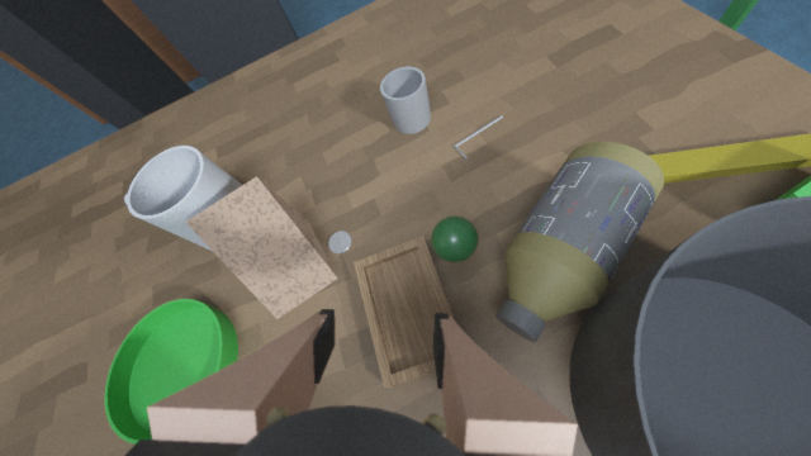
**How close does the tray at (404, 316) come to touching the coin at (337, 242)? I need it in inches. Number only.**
1

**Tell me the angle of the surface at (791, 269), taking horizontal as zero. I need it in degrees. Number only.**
88

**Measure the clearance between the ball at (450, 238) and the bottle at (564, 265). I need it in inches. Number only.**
1

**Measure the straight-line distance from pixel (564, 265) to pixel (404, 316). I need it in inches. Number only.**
5

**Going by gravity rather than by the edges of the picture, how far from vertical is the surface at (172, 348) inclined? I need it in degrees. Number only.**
90

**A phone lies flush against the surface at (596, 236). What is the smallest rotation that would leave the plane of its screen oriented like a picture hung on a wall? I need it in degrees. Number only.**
71

